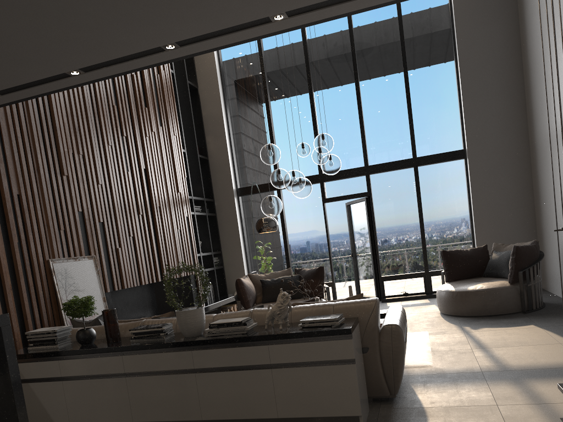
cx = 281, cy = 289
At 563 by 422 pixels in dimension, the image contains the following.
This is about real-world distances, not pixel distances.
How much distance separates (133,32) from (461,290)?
5.14 m

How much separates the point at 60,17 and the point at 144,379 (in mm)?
2350

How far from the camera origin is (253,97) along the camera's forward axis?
9.31m

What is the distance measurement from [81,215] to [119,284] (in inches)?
38.0

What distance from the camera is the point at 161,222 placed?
281 inches

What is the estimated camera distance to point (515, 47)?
7.79m

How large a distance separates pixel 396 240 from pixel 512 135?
2.54 metres

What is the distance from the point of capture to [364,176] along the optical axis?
8.93m

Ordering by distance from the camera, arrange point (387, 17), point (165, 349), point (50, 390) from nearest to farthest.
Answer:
point (165, 349) → point (50, 390) → point (387, 17)

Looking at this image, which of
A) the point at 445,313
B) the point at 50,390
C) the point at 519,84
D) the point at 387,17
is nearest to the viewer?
the point at 50,390

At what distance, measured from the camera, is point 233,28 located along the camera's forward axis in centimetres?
299

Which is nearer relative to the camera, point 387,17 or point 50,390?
point 50,390

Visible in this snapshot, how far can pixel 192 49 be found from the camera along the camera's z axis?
320 cm

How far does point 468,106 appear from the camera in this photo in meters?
8.08

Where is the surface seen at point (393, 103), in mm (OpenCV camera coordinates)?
(2019, -3347, 8641)

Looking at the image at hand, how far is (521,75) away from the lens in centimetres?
781

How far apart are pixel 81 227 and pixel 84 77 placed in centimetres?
233

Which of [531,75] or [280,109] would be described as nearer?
[531,75]

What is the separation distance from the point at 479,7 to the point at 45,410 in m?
8.56

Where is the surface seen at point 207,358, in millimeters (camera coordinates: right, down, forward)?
(-526, 489, 3400)

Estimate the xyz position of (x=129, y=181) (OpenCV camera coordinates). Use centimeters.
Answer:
(-202, -144, 640)

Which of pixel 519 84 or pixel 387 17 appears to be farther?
pixel 387 17

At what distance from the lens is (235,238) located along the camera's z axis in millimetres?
9474
